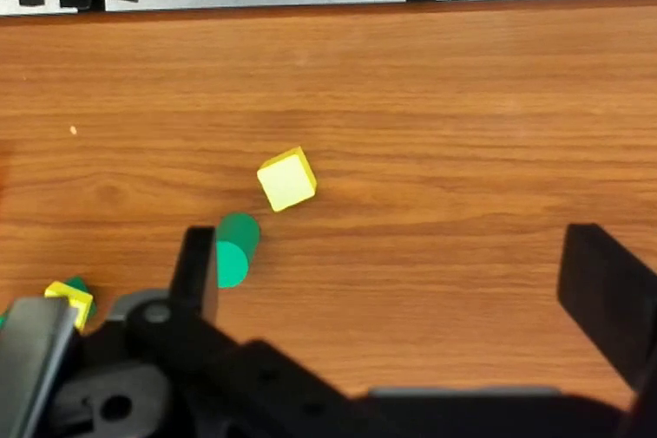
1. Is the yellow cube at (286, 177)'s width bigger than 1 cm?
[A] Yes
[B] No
[A] Yes
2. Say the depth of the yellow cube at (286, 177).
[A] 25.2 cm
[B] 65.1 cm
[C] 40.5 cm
[C] 40.5 cm
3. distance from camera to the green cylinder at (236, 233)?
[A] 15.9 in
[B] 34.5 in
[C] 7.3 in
[A] 15.9 in
